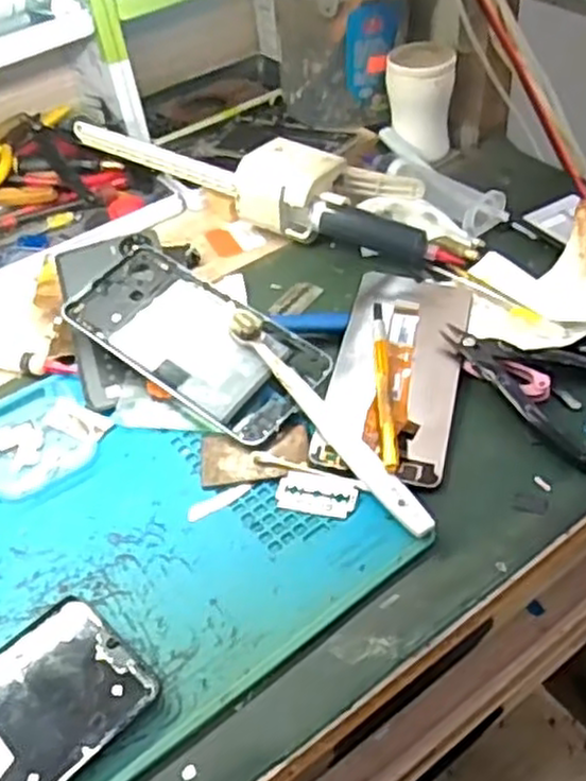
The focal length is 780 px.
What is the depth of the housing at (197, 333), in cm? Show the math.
Edges: (90, 283), (296, 411)
Physical size across the line of sight: about 15.1 cm
Size in pixels = sqrt((296 - 90)^2 + (411 - 283)^2) = 243 px
Distance = focal length * physical size / size in pixels = 780 * 15.1 / 243 = 48.5 cm
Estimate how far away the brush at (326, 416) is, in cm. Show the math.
Edges: (233, 312), (428, 534)
Physical size across the line of sight: about 16.4 cm
Size in pixels = sqrt((428 - 233)^2 + (534 - 312)^2) = 295 px
Distance = focal length * physical size / size in pixels = 780 * 16.4 / 295 = 43.4 cm
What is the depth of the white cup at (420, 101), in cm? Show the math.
Edges: (435, 42), (426, 161)
Physical size across the line of sight: about 9.8 cm
Size in pixels = sqrt((435 - 426)^2 + (161 - 42)^2) = 119 px
Distance = focal length * physical size / size in pixels = 780 * 9.8 / 119 = 64.2 cm
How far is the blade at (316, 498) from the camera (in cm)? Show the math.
Edges: (276, 488), (357, 501)
Physical size across the line of sight: about 4.4 cm
Size in pixels = sqrt((357 - 276)^2 + (501 - 488)^2) = 82 px
Distance = focal length * physical size / size in pixels = 780 * 4.4 / 82 = 41.9 cm
